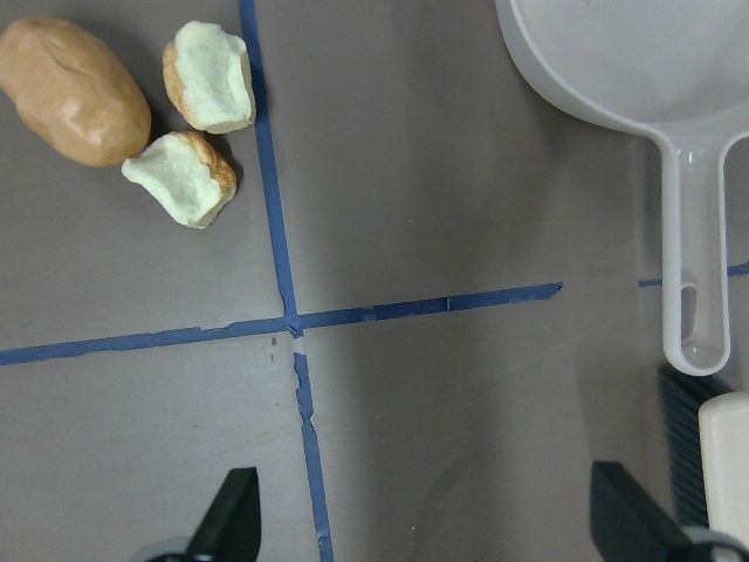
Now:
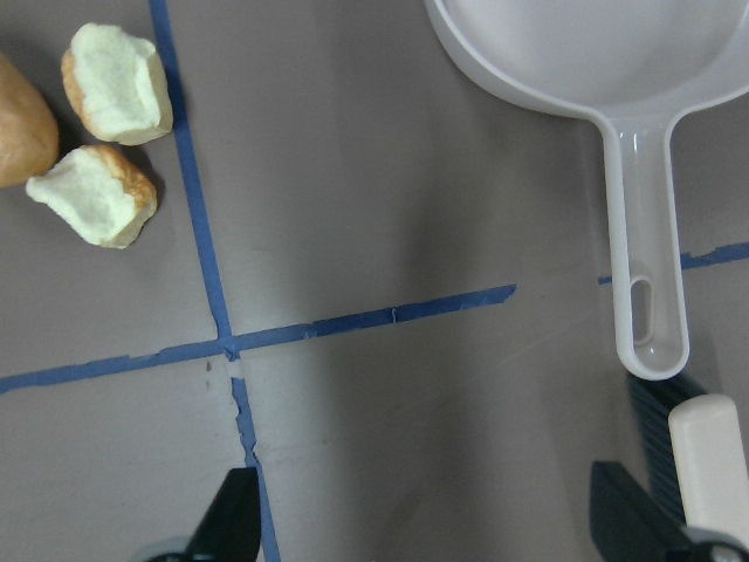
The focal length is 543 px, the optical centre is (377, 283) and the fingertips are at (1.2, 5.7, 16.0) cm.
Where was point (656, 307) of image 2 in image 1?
[701, 311]
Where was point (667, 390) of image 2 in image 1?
[698, 387]
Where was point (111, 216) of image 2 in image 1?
[198, 198]
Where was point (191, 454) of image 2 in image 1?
[252, 421]
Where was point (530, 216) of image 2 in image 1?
[581, 220]
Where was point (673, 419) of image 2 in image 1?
[703, 412]
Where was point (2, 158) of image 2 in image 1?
[107, 140]
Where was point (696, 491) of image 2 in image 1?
[719, 481]
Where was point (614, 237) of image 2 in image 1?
[668, 245]
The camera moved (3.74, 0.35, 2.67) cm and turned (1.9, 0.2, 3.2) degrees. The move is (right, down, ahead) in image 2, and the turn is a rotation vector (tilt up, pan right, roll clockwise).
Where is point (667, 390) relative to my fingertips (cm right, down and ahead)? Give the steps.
Match in image 1: (698, 387)
Lens distortion: small
Without the rotation = (698, 387) rotated by (-1.9, -0.2, -3.2) degrees = (703, 387)
Disparity in x = 703 - 667 = 36 px
Pixels from centre = 703 - 377 = 326 px
Depth = (focal length · move right - pixels from centre · move ahead) / disparity = (543 · 3.74 - 326 · 2.67) / 36 = (2030.82 - 870.42) / 36 = 1160.4 / 36 = 32.2 cm
Right of the camera = (x - centre x) · depth / focal length = (667 - 377) · 32.2 / 543 = 17.2 cm
Down from the camera = (y - centre y) · depth / focal length = (390 - 283) · 32.2 / 543 = 6.3 cm
From the fingertips = (right, down, depth) - fingertips = (17.2, 6.3, 32.2) - (1.2, 5.7, 16.0) = (16.0, 0.6, 16.2) cm
Between the fingers? no
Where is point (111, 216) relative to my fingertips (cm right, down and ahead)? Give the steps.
Match in image 1: (198, 198)
Lens distortion: small
Without the rotation = (198, 198) rotated by (-1.9, -0.2, -3.2) degrees = (193, 226)
Disparity in x = 193 - 111 = 82 px
Pixels from centre = 193 - 377 = -184 px
Depth = (focal length · move right - pixels from centre · move ahead) / disparity = (543 · 3.74 - (-184) · 2.67) / 82 = (2030.82 - (-491.28)) / 82 = 2522.1 / 82 = 30.8 cm
Right of the camera = (x - centre x) · depth / focal length = (111 - 377) · 30.8 / 543 = -15.1 cm
Down from the camera = (y - centre y) · depth / focal length = (216 - 283) · 30.8 / 543 = -3.8 cm
From the fingertips = (right, down, depth) - fingertips = (-15.1, -3.8, 30.8) - (1.2, 5.7, 16.0) = (-16.3, -9.5, 14.8) cm
Between the fingers? no
